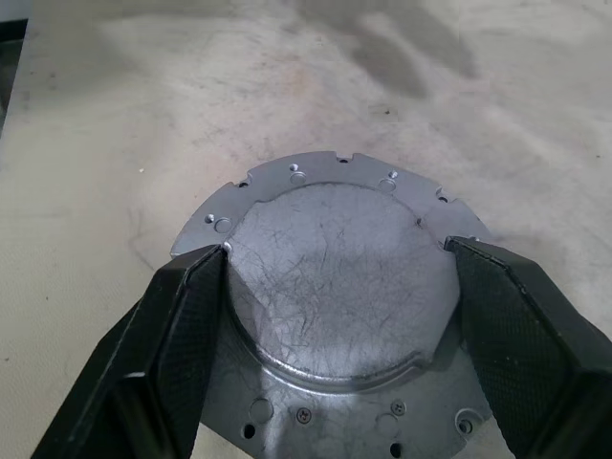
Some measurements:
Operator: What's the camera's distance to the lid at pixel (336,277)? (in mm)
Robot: 94 mm
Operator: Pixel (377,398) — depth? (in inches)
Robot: 3.2 in
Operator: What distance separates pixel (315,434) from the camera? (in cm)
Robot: 7.9 cm
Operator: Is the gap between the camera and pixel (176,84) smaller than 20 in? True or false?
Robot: true
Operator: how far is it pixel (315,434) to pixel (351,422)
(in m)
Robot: 0.008 m
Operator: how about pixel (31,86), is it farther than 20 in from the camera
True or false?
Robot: false
